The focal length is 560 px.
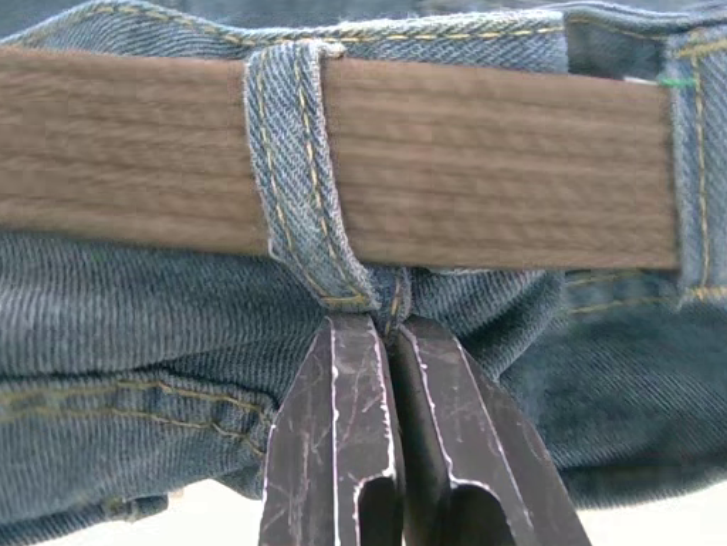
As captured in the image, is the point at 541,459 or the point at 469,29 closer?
the point at 541,459

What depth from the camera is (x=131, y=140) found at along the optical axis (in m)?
0.087

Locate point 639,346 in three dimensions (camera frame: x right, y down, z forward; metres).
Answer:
(0.054, 0.014, 0.111)

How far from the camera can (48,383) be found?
0.302 ft

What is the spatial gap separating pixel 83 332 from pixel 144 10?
0.061 metres

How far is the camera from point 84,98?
0.086 m

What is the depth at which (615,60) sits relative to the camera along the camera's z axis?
0.100m

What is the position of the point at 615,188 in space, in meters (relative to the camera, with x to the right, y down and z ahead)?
(0.041, -0.014, 0.093)

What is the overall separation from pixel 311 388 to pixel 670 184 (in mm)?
69

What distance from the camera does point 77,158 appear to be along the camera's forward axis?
8.7 centimetres

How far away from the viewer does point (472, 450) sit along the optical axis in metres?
0.063

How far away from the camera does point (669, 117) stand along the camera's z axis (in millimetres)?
93

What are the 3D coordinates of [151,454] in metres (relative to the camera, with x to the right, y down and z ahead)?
(-0.039, 0.033, 0.101)

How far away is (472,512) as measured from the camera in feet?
0.201

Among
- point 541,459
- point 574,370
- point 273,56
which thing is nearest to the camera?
point 541,459

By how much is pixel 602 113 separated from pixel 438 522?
6.8 centimetres

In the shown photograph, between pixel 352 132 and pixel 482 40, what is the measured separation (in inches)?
1.06

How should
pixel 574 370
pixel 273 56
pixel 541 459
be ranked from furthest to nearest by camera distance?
pixel 574 370
pixel 273 56
pixel 541 459

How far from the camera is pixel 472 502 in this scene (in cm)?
6.1

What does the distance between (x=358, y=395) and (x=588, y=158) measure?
5.5cm

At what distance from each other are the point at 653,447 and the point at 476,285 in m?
0.055

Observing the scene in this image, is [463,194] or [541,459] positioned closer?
[541,459]
